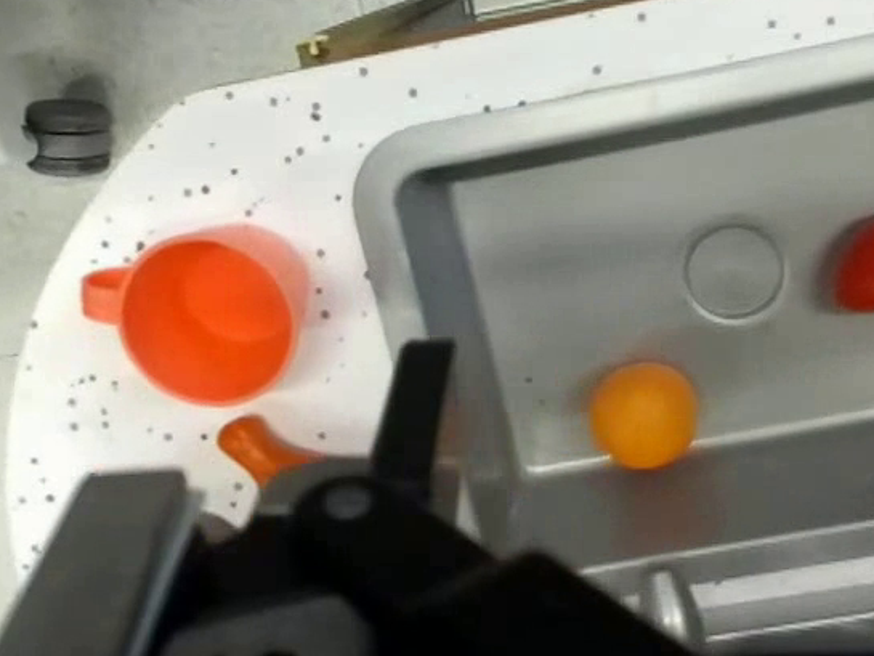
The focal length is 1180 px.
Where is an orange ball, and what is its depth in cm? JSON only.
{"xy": [643, 414], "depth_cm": 43.9}
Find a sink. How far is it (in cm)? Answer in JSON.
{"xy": [743, 90], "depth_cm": 36.3}
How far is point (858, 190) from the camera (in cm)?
43.6
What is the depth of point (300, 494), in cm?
11.3
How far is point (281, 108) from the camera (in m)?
0.392
